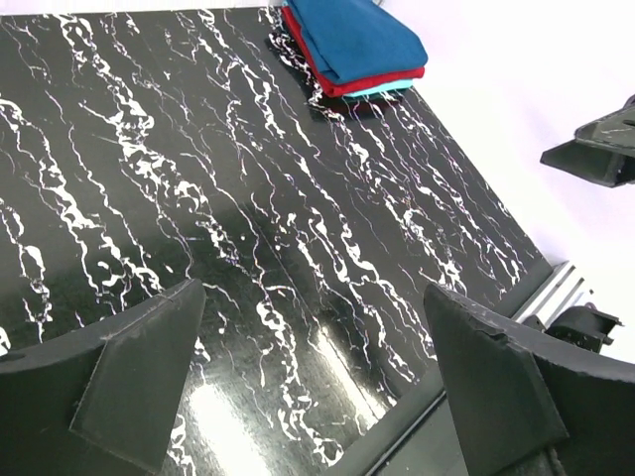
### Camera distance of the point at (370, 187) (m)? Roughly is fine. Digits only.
0.65

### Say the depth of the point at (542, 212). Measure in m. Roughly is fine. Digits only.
0.80

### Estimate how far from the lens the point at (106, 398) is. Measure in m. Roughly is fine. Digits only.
0.08

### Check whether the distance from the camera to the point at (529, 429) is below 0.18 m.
Yes

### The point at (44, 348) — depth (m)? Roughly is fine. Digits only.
0.08

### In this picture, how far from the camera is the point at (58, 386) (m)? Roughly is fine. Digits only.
0.07

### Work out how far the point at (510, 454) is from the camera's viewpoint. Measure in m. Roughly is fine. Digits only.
0.09

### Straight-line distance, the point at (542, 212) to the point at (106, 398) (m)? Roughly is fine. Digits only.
0.89

